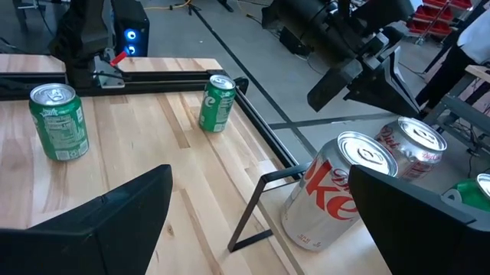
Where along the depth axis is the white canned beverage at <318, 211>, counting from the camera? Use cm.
22.3 cm.
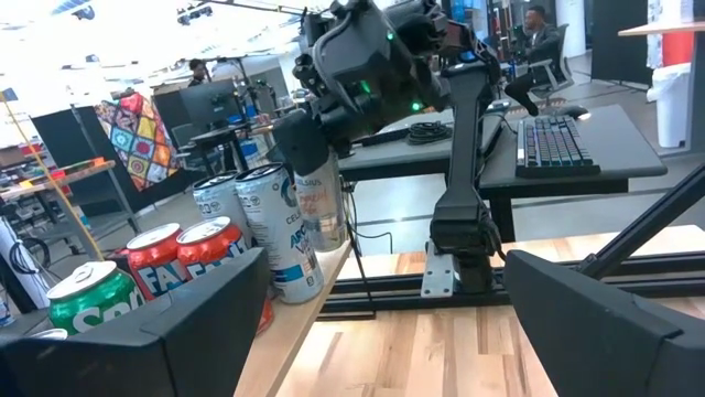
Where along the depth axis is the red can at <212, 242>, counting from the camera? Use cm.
34.0 cm.
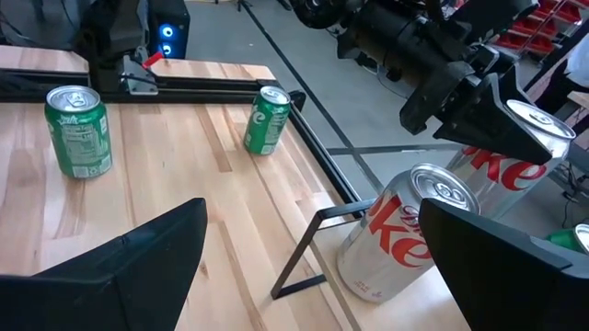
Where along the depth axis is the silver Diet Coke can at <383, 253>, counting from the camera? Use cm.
22.4 cm.
